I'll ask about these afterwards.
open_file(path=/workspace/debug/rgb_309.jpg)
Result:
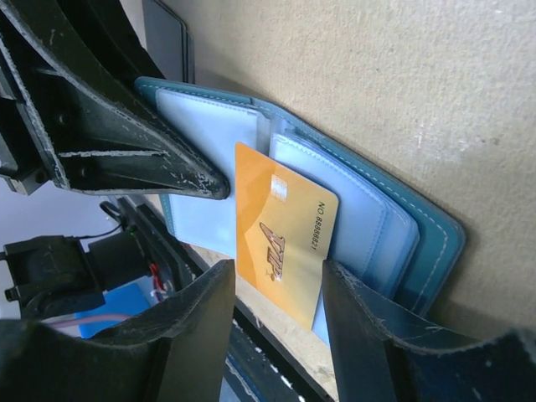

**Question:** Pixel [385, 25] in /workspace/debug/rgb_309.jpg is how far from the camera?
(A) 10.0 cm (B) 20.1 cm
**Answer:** A

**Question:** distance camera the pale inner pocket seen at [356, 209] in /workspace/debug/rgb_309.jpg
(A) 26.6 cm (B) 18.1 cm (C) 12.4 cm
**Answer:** C

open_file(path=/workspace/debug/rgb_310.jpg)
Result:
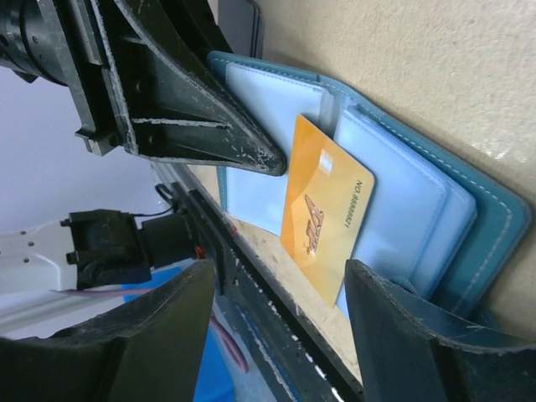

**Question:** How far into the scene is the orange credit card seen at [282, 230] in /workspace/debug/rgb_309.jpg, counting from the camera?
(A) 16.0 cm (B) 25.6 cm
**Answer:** A

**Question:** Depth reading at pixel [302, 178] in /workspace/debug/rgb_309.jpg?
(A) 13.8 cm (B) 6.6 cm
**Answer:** A

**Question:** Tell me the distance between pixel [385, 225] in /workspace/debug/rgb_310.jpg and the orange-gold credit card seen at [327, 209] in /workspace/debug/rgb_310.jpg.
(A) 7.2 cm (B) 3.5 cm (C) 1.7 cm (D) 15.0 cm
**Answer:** B

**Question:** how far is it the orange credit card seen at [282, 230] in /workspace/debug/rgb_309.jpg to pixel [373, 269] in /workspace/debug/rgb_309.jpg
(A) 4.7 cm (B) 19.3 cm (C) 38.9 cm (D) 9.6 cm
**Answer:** A

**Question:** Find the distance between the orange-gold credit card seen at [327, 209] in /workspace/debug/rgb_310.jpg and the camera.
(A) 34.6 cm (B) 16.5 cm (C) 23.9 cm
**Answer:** B

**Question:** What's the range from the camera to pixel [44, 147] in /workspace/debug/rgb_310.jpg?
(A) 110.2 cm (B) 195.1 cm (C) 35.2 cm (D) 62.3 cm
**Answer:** D

